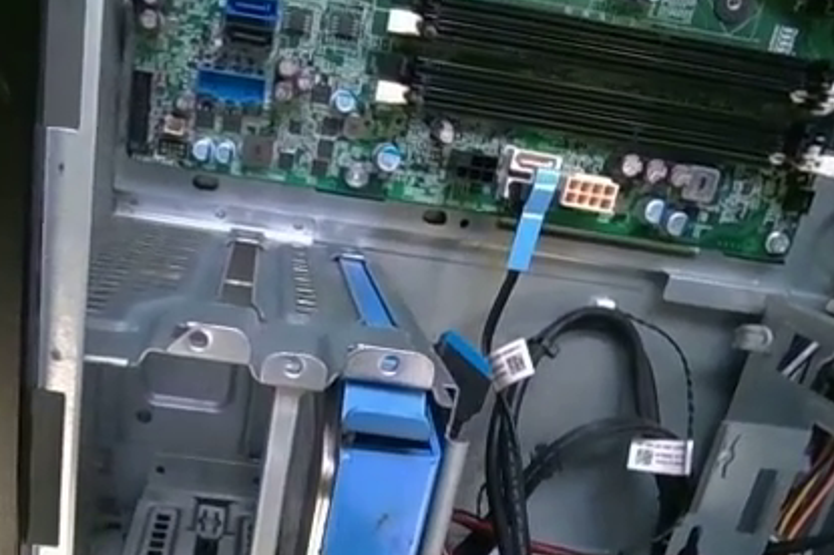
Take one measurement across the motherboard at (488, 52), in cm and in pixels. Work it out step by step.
True span ≈ 23.5 cm
Edges: (133, 11), (831, 92)
Span in the image = √((831 - 133)² + (92 - 11)²) = 703 px
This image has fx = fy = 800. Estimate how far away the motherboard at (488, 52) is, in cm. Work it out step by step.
Depth = focal length × true span / span in the image = 800 × 23.5 / 703 = 26.7 cm
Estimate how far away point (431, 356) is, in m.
0.158
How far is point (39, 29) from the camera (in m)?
0.117
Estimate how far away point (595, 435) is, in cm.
30.7
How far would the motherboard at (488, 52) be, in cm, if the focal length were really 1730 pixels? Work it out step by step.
Depth = focal length × true span / span in the image = 1730 × 23.5 / 703 = 57.8 cm
